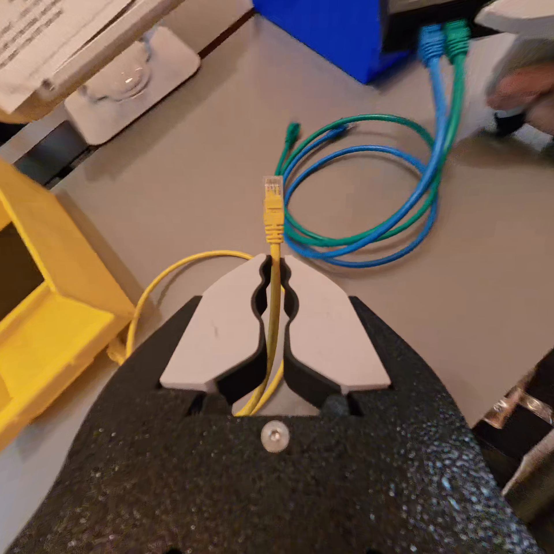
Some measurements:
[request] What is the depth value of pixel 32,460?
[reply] about 26.2 centimetres
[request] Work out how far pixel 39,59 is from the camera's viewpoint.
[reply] about 24.8 centimetres
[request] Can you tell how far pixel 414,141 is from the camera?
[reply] about 27.2 centimetres
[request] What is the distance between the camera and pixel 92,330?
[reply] about 22.9 centimetres
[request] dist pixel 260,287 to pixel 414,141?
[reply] about 29.1 centimetres
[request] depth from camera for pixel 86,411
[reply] about 26.4 centimetres
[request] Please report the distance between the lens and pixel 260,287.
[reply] about 9.9 centimetres
